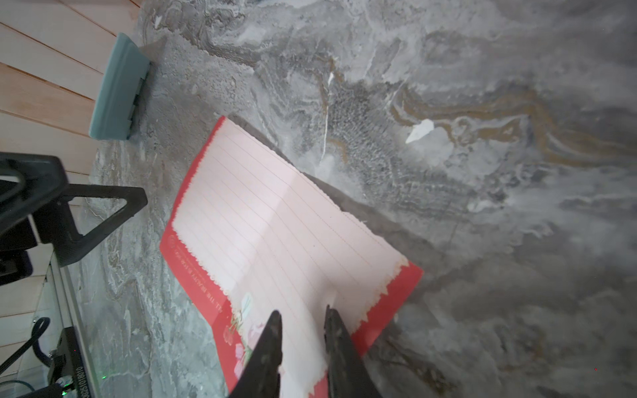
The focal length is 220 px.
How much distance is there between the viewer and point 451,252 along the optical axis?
9.1 cm

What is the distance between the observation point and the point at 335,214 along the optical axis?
0.395 ft

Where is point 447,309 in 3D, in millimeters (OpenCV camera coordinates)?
(57, 42, 89)

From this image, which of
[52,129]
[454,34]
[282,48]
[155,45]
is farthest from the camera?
[52,129]

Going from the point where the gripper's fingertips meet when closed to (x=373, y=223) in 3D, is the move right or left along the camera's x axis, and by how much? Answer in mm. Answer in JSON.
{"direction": "right", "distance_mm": 33}

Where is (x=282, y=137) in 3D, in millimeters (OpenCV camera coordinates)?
(-16, -38, 152)

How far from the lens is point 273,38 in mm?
173

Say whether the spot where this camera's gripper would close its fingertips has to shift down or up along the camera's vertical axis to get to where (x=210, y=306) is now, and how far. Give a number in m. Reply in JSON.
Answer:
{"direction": "down", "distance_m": 0.025}

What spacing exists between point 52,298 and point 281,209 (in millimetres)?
532

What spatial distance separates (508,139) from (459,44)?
4.7cm

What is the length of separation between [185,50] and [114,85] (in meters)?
0.099

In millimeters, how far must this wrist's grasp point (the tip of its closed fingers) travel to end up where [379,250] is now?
44

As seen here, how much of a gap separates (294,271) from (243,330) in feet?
0.177

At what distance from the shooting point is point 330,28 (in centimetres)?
14.4

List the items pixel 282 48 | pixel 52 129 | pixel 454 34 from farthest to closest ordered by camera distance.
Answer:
pixel 52 129 > pixel 282 48 > pixel 454 34

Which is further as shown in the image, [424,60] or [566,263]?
[424,60]

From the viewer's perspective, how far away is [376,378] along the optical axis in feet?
0.324

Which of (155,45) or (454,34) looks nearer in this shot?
(454,34)

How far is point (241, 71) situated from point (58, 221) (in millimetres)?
175

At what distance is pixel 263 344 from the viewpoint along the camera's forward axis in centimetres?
7.4

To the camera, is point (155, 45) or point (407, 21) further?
point (155, 45)

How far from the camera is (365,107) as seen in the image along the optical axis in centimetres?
12.2

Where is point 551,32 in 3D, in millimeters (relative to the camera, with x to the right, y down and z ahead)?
(93, -58, 84)

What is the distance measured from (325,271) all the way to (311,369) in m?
0.046

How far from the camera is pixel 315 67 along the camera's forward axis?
14.6 centimetres

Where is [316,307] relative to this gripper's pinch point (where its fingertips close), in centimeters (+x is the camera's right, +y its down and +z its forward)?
(0.5, 0.4, 2.2)

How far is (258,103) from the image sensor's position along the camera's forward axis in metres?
0.171
